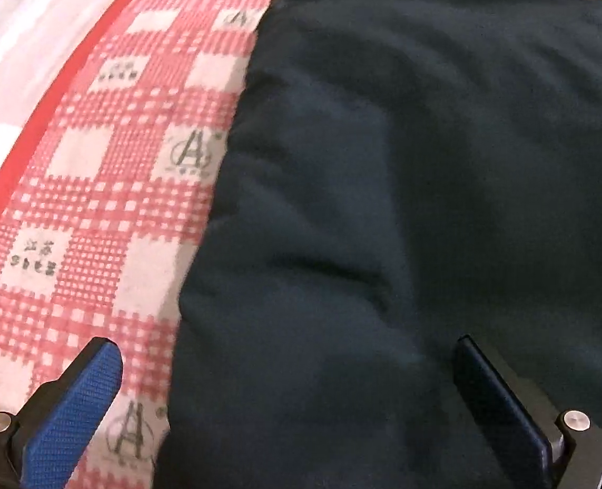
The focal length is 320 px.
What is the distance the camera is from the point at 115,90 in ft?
0.651

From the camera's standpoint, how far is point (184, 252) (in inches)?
6.09

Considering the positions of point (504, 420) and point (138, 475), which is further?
point (138, 475)

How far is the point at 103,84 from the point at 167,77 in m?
0.051

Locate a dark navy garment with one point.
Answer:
(447, 192)

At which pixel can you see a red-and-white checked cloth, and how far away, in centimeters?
[94,192], 16.2 centimeters

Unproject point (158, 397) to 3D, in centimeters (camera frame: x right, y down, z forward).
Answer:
(-6.0, 6.7, 13.3)

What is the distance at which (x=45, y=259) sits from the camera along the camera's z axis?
145 millimetres

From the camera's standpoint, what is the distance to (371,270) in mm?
116

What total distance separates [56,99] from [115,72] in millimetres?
50

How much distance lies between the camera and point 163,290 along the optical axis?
148 mm

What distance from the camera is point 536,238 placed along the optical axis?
0.110 meters

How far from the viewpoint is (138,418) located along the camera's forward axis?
128 millimetres

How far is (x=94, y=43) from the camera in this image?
0.231 metres

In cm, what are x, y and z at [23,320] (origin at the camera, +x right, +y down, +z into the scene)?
(-13.6, 4.1, 13.1)

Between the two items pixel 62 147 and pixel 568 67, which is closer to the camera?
pixel 568 67

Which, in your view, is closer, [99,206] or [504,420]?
[504,420]

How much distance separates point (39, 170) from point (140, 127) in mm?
71

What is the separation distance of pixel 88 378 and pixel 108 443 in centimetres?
7.1
